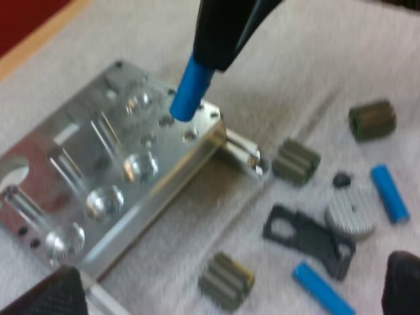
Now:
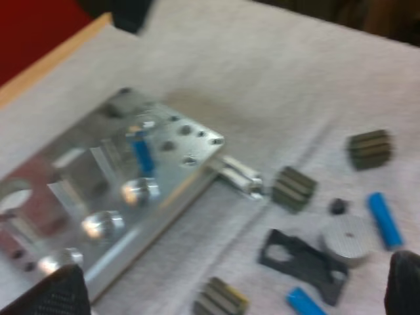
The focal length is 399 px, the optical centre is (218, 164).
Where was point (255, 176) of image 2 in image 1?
[257, 150]
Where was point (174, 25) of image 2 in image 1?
out of view
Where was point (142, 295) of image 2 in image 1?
[147, 271]
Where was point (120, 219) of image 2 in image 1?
[122, 195]
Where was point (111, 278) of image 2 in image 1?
[115, 255]
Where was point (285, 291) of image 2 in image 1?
[290, 266]
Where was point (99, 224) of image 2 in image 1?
[102, 199]
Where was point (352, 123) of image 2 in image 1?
[354, 94]
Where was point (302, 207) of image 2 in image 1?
[305, 181]
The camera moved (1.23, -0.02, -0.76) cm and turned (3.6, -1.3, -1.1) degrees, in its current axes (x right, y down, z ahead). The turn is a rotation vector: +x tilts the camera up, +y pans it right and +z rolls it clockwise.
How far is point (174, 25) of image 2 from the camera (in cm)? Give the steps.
In image 1: out of view, so can't triangulate
Estimated depth ≈ 68.0 cm
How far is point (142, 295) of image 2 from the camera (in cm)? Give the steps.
In image 1: (147, 271)
Lens distortion: small
Corrected for the turn = (147, 271) rotated by (-3.6, 1.3, 1.1) degrees = (153, 297)
Disparity in x = 153 − 142 = 11 px
Pixels from centre = 153 − 218 = -65 px
Depth = (focal length × move right − pixels from centre × move ahead) / disparity = (399 × 1.23 − (-65) × (-0.76)) / 11 = (490.77 − 49.4) / 11 = 441.37 / 11 = 40.1 cm
